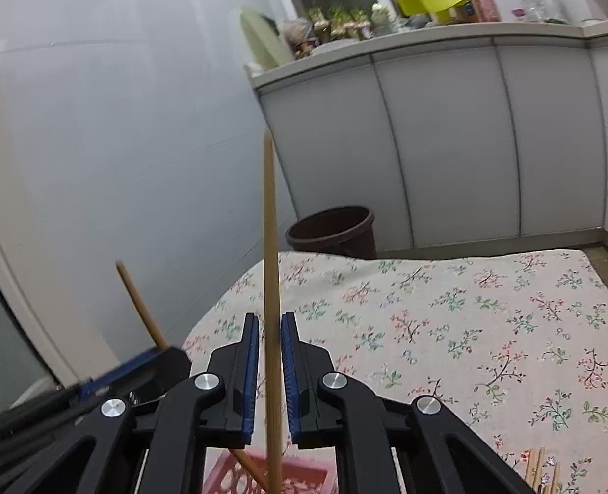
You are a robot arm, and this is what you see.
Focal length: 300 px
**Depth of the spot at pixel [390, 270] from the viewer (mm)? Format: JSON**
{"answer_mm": 482}

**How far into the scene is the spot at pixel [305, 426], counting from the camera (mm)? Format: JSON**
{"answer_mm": 66}

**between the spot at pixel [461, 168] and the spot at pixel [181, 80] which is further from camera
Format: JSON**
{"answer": "spot at pixel [461, 168]"}

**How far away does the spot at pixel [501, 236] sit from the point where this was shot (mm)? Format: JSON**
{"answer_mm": 870}

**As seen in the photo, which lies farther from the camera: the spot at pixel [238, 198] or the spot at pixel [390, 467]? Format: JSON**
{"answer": "spot at pixel [238, 198]"}

